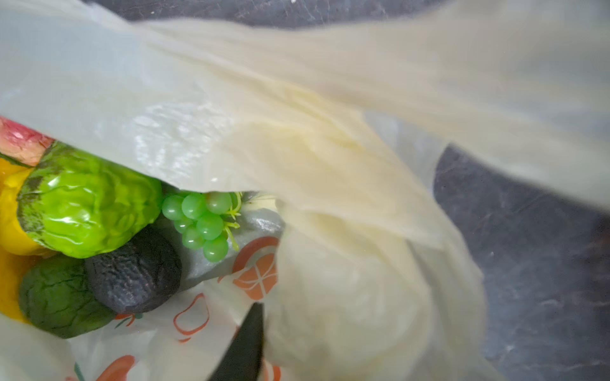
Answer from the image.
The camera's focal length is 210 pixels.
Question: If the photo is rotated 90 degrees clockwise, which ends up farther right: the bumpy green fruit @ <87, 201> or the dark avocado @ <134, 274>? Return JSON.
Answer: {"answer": "the bumpy green fruit"}

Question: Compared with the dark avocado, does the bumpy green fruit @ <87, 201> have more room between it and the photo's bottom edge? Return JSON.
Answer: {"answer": "yes"}

